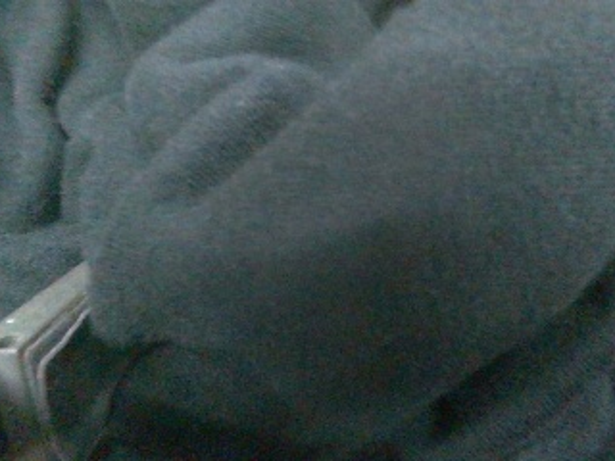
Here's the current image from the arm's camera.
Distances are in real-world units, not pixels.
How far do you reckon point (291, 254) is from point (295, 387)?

2.4 centimeters

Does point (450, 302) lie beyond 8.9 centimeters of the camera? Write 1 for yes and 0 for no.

0

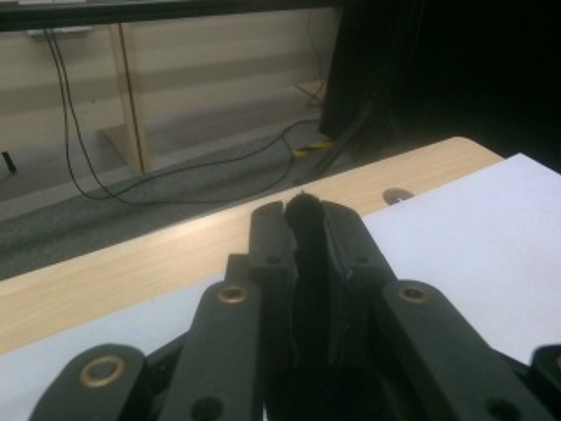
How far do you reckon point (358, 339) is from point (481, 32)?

142.0 centimeters

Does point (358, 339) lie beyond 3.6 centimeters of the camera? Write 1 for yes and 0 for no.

1

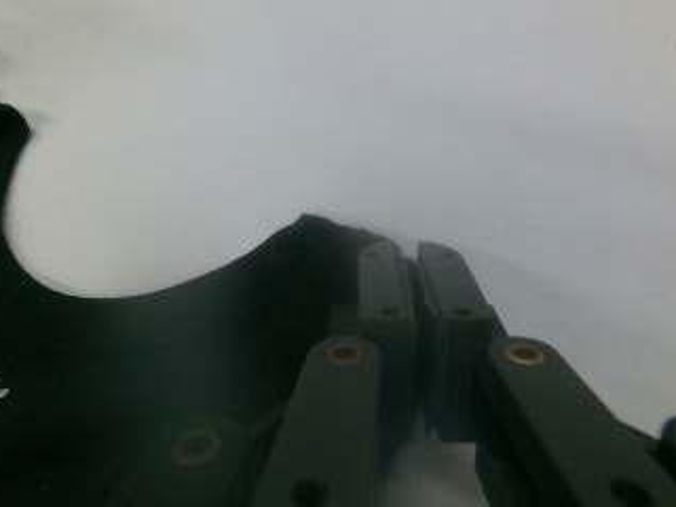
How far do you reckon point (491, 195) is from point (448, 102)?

3.9 centimeters

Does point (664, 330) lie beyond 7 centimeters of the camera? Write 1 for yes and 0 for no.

1

